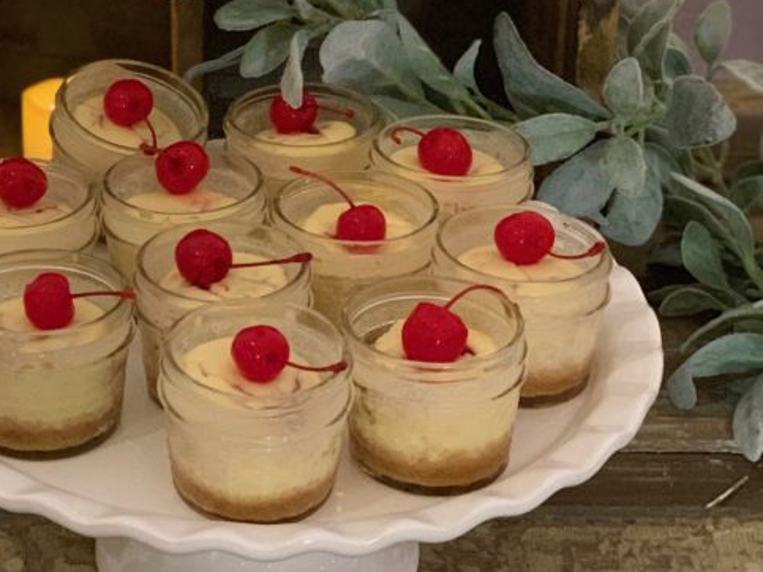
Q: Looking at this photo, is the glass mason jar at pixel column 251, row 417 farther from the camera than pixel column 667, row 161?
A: No.
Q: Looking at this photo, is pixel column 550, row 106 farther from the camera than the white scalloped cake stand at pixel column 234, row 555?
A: Yes.
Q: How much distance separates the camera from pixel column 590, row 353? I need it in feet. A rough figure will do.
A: 4 ft.
